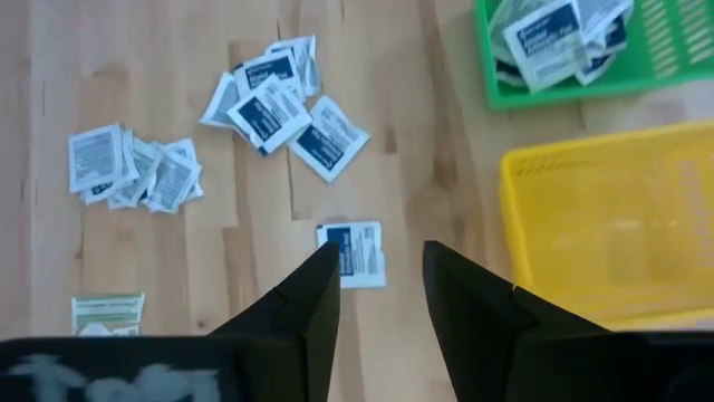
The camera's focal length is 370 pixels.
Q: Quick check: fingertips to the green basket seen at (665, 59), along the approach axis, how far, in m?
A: 0.186m
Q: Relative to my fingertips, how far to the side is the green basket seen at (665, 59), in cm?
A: Right by 21.5cm
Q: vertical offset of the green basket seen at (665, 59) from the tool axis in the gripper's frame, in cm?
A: Up by 5.9cm
